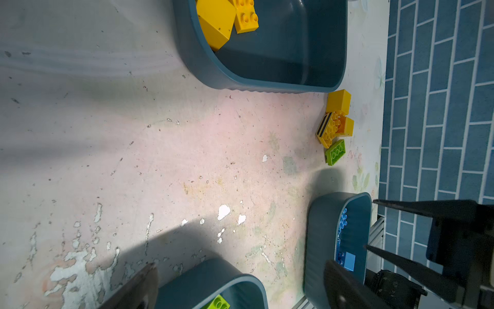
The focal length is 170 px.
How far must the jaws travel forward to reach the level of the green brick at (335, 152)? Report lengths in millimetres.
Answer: About 292 mm along the axis.
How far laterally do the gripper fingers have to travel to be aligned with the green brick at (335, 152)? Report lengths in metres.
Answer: Just about 0.213 m to the right.
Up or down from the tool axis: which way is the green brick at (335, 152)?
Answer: The gripper should go down.
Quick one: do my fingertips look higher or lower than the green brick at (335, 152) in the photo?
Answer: In the photo, the fingertips appear lower than the green brick at (335, 152).
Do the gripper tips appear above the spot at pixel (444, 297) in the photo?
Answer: Yes.
